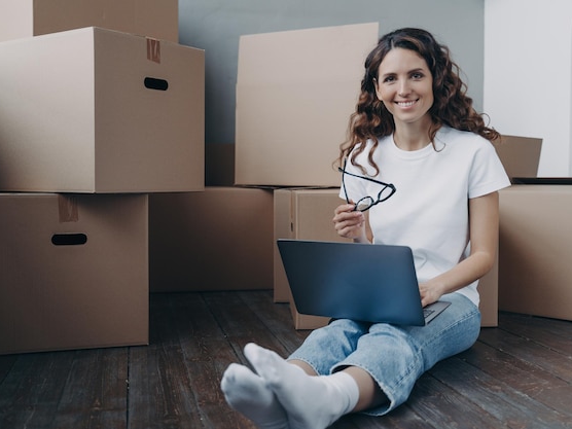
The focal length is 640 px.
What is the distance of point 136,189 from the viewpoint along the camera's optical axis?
1462mm

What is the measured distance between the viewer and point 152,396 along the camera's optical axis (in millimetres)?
1148

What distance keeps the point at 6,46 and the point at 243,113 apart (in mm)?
828

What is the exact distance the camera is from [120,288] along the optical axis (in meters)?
1.48

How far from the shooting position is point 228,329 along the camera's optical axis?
1.65m

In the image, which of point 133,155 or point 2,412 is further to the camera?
point 133,155

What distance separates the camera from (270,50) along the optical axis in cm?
211

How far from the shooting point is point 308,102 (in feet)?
6.60

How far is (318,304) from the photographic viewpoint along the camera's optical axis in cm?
123

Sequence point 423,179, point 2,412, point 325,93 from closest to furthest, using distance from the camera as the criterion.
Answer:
1. point 2,412
2. point 423,179
3. point 325,93

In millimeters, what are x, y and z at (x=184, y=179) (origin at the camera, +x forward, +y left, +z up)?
(1583, 252, 87)

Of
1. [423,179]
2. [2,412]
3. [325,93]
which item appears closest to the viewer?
[2,412]

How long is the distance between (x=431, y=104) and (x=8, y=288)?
996 mm

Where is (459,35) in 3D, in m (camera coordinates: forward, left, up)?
(2.77, -0.75, 0.77)

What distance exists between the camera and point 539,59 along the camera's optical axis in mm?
2480

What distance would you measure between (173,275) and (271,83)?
715mm

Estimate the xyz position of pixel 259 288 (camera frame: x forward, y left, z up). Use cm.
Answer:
(218, 9, -25)

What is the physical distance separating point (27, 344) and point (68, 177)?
1.25ft

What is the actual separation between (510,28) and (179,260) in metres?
1.66

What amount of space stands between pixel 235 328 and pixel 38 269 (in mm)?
518

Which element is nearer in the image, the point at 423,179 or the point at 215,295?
the point at 423,179

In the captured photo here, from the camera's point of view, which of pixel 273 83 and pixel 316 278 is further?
pixel 273 83

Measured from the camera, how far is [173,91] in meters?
1.53
